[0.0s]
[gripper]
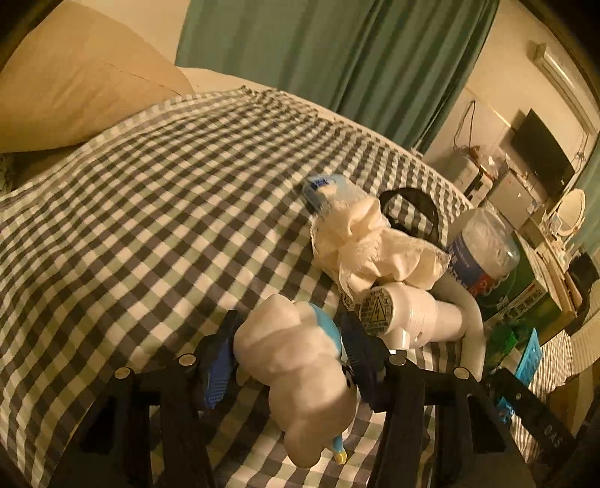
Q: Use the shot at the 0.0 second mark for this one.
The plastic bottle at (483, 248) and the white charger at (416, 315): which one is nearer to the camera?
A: The white charger
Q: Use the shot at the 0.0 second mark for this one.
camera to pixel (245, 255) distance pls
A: Roughly 149 mm
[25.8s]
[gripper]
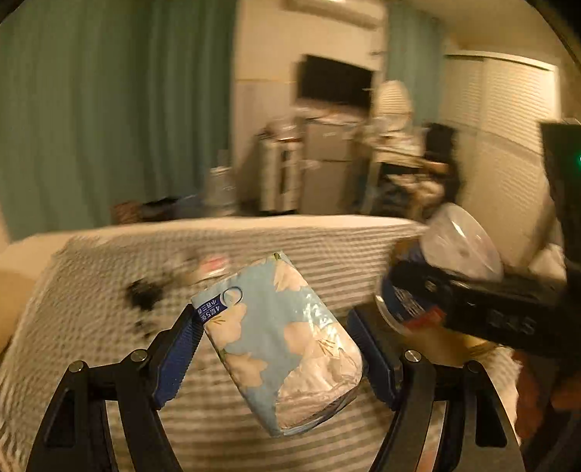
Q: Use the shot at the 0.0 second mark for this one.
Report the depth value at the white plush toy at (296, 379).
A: Roughly 73 mm
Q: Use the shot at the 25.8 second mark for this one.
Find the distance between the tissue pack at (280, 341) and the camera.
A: Roughly 84 mm
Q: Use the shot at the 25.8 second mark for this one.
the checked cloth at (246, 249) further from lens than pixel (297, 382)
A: Yes
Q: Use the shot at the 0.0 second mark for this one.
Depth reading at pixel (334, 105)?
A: Roughly 1652 mm
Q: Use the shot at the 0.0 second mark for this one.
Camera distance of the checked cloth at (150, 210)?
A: Roughly 148 mm
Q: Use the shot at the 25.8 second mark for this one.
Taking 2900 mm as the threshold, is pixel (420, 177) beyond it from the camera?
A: No
